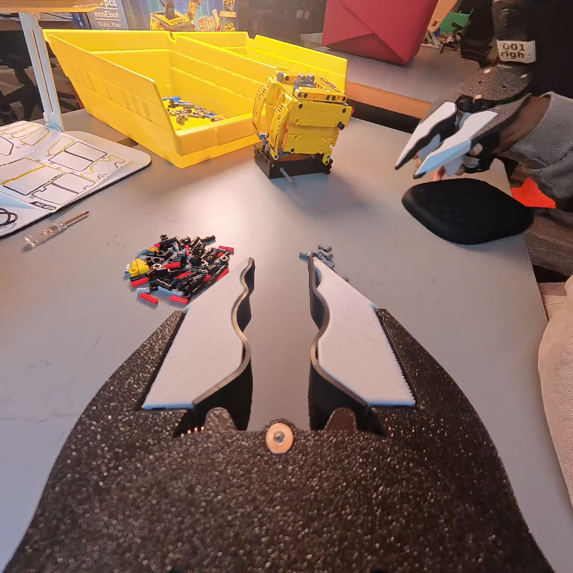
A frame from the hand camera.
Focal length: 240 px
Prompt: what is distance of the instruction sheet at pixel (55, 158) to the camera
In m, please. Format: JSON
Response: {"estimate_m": 0.303}

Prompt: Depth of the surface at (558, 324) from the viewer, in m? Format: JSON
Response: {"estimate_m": 0.226}

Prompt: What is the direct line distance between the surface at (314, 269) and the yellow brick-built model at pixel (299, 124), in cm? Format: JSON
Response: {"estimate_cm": 26.1}

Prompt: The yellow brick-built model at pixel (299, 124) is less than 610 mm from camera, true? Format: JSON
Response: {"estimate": true}

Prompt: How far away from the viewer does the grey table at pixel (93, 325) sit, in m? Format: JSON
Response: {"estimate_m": 0.189}

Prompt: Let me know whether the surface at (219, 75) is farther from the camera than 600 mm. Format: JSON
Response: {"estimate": false}

